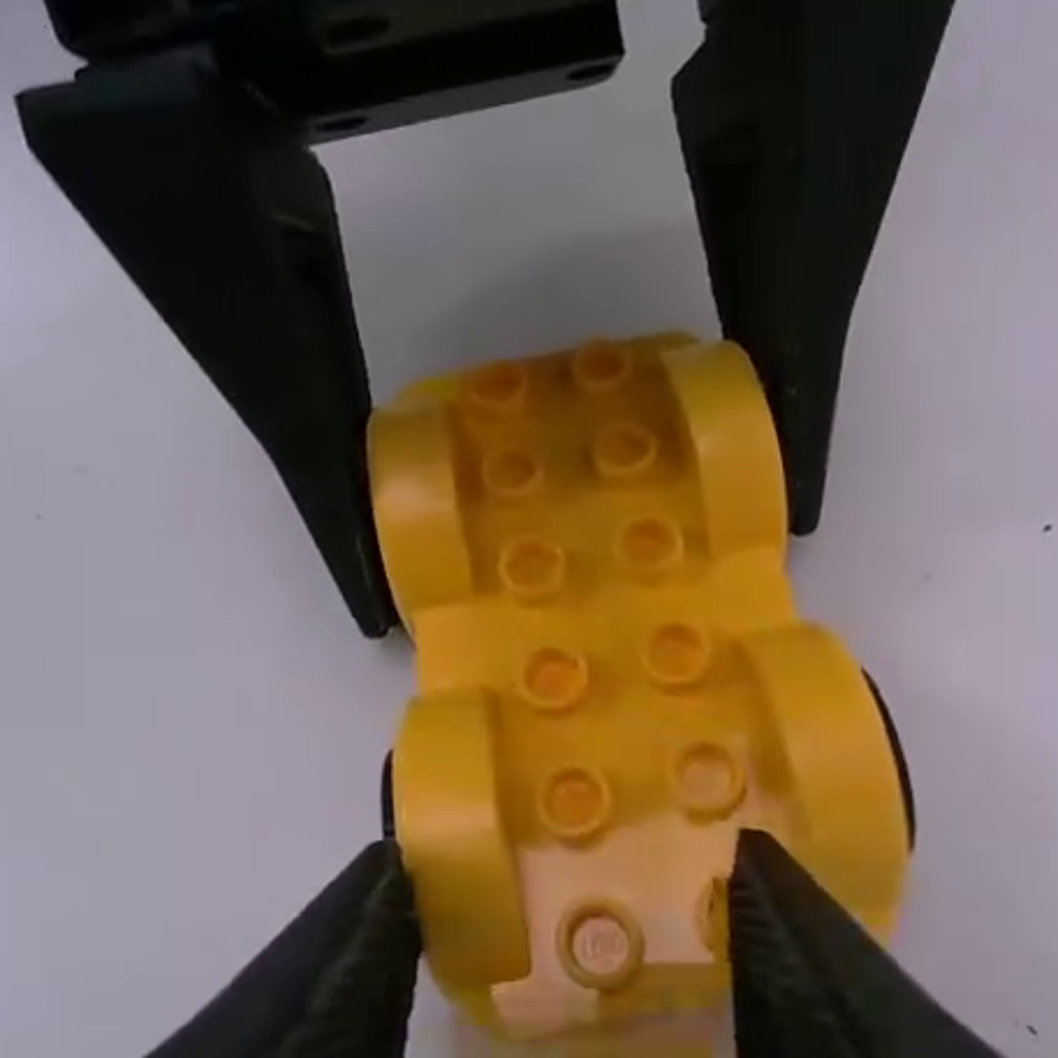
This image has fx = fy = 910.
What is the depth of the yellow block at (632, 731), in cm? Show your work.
Physical size: about 9.1 cm
Edges: (554, 355), (691, 1010)
Size in the image = sqrt((691 - 554)^2 + (1010 - 355)^2) = 669 px
Distance from the camera = focal length * physical size / size in the image = 910 * 9.1 / 669 = 12.4 cm
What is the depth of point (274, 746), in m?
0.139
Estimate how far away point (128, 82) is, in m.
0.090
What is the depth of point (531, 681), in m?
0.116
